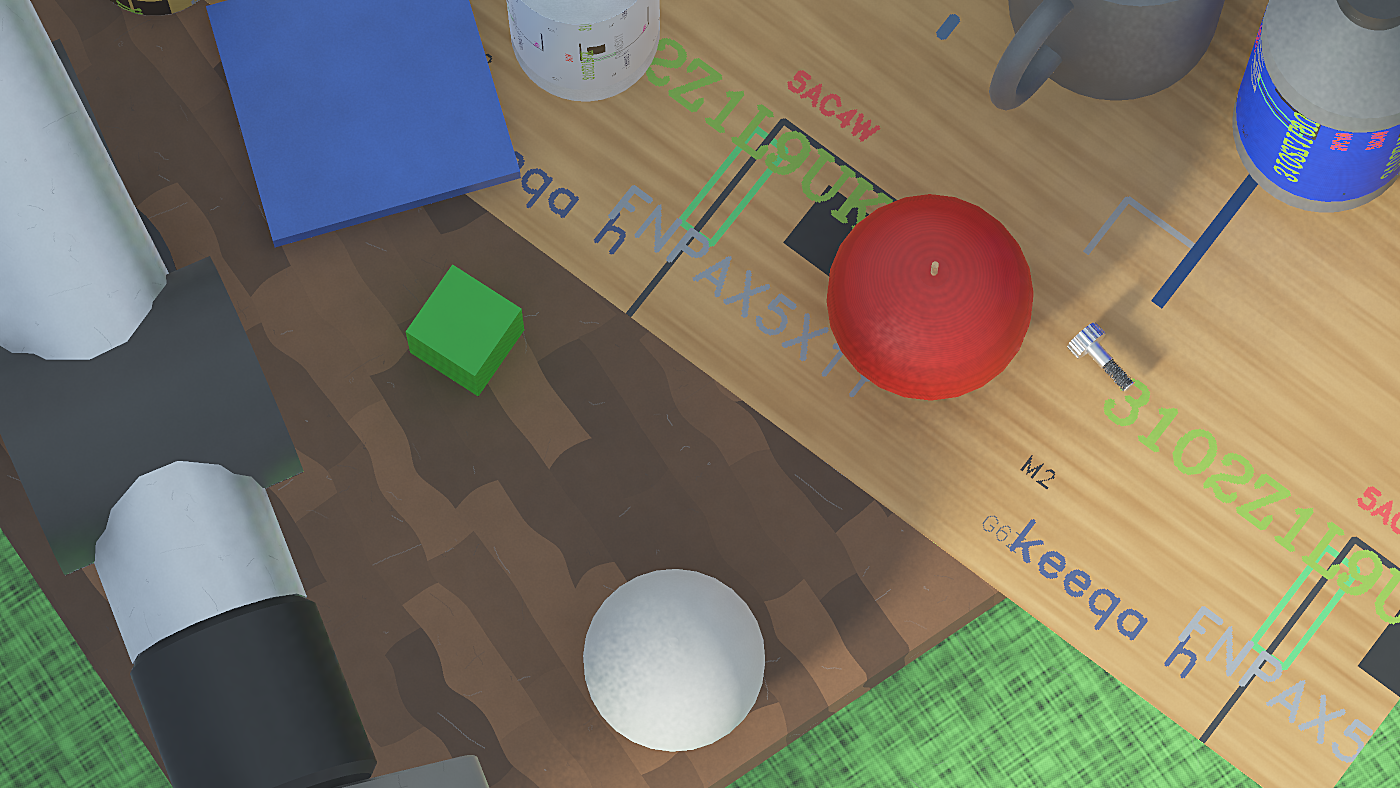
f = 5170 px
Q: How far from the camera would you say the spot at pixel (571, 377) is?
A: 1.95 metres
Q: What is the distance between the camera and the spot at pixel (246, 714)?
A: 1.51 metres
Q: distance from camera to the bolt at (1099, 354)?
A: 1.94 metres
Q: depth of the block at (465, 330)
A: 1.92 metres
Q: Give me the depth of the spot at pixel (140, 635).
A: 1.52 metres
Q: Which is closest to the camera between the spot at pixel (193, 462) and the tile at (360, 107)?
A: The spot at pixel (193, 462)
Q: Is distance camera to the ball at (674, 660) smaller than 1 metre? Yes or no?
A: No
